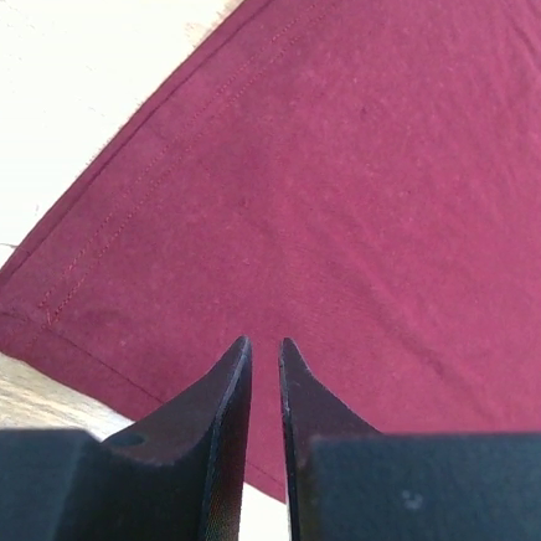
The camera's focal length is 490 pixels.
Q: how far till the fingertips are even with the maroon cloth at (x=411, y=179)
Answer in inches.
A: 6.2
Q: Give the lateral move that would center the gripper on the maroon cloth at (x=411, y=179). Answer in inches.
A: right by 3.3
